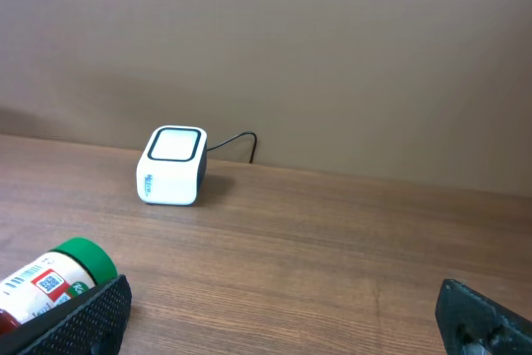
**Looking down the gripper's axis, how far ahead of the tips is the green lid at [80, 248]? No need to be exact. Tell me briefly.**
Estimated 16 cm.

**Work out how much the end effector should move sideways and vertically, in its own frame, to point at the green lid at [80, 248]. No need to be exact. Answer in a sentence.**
Shift 18 cm to the left and 11 cm down.

